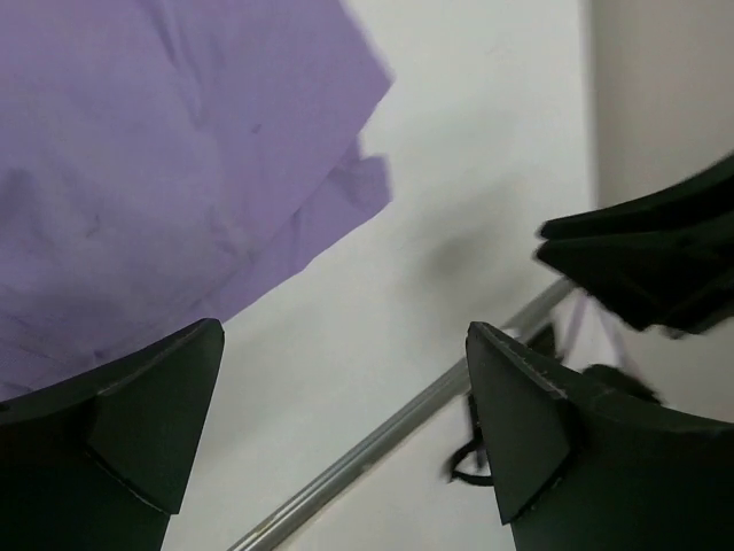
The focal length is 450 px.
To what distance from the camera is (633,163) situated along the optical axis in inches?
23.31

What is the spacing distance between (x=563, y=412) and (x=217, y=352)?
0.352 feet

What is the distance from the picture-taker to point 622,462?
2.41 inches

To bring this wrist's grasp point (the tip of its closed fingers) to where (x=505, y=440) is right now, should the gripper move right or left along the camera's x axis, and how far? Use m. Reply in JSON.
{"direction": "right", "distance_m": 0.042}

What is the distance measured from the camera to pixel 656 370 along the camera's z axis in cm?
72.7

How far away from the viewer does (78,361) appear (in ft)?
0.855

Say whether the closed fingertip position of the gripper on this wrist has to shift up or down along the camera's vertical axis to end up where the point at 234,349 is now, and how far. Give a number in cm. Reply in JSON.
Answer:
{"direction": "down", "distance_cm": 3.3}

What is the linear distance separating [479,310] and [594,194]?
284mm

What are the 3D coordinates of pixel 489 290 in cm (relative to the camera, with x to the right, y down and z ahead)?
(14.8, 1.3, 50.9)

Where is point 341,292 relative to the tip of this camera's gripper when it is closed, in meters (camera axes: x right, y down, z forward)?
(-0.009, -0.007, 0.226)

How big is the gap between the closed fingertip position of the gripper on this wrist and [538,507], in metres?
0.078

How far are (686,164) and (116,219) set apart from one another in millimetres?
627

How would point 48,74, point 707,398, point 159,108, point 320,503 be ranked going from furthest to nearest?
point 707,398 → point 320,503 → point 159,108 → point 48,74

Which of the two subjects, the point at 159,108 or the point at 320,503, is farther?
the point at 320,503

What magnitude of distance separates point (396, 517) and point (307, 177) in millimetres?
359

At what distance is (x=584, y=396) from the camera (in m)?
0.084

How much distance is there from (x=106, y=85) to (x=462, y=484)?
0.529 meters

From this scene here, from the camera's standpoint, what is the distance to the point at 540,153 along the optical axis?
0.531m

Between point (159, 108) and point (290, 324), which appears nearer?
point (159, 108)

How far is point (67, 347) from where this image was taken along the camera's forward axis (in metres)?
0.256

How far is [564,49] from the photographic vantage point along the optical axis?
530 mm

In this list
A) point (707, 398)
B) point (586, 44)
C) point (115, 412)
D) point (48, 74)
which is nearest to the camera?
point (115, 412)

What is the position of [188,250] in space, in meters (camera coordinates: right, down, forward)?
(-0.110, -0.019, 0.291)

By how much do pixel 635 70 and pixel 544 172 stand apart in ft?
0.577

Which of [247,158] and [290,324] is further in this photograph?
[290,324]

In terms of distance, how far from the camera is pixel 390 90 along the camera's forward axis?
1.225 ft

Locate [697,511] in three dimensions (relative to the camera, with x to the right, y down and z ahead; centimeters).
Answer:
(4.0, 2.7, 5.2)
